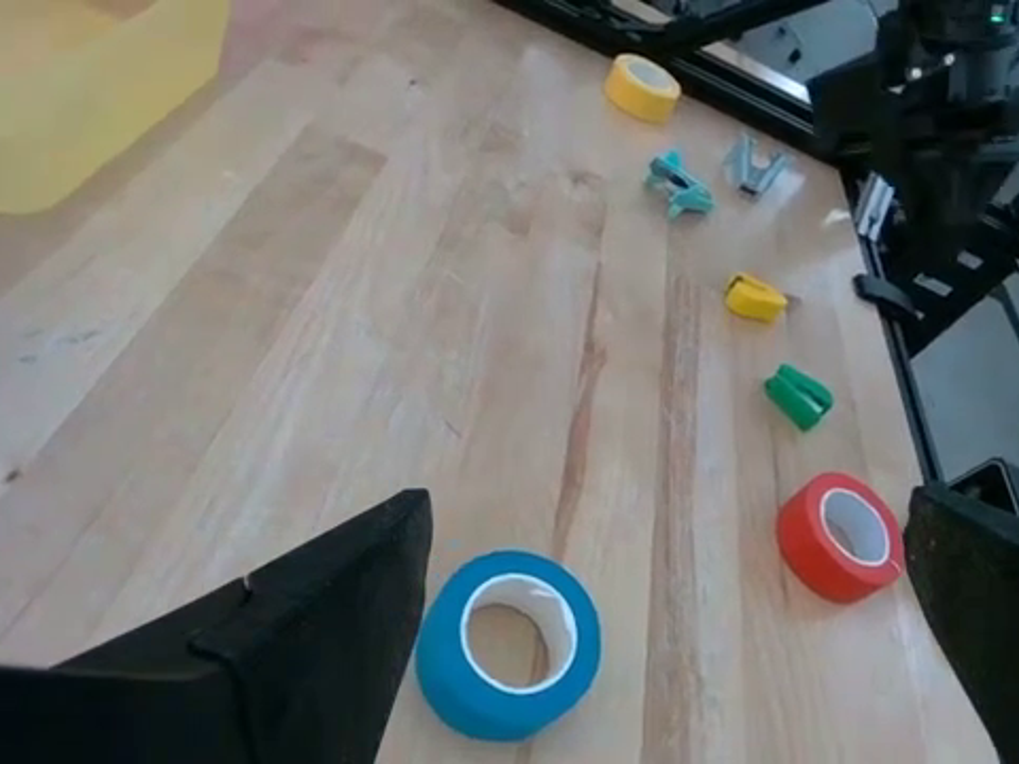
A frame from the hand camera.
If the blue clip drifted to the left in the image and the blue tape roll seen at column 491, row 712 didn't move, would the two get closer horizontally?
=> Yes.
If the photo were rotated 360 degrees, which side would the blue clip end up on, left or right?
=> Right.
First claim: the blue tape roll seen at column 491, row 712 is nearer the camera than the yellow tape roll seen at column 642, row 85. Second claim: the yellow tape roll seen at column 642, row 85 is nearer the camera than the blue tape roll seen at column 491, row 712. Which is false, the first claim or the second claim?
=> The second claim.
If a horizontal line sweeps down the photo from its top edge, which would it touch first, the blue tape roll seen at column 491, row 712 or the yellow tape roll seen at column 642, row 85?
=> The yellow tape roll.
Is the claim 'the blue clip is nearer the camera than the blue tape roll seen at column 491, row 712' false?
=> Yes.
